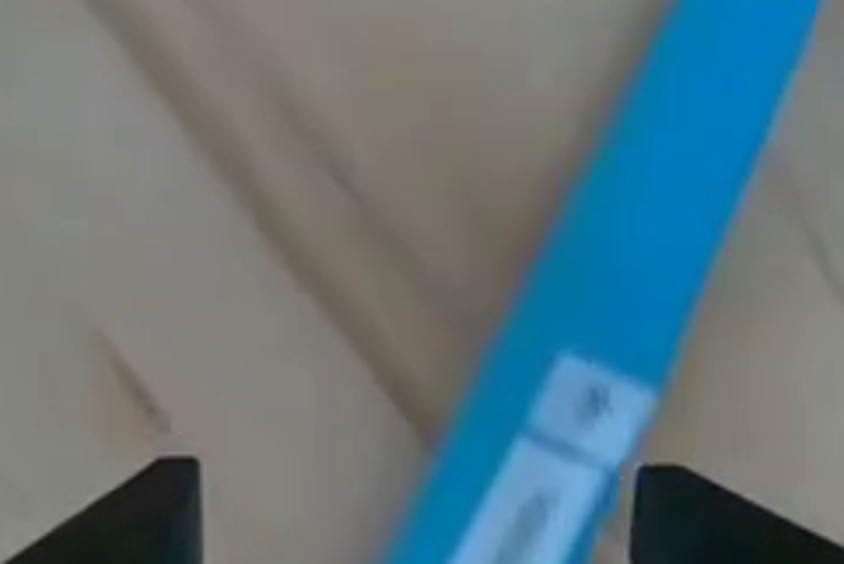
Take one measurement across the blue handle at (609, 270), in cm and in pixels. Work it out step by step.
True size ≈ 1.7 cm
Endpoints: (551, 243), (691, 308)
Apparent size = √((691 - 551)² + (308 - 243)²) = 154 px
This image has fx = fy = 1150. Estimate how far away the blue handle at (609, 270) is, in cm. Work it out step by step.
Depth = focal length · true size / apparent size = 1150 · 1.7 / 154 = 12.7 cm
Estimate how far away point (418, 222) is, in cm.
13.9
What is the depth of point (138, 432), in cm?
14.6
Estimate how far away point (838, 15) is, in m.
0.13
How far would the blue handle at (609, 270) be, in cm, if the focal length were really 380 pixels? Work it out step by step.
Depth = focal length · true size / apparent size = 380 · 1.7 / 154 = 4.2 cm
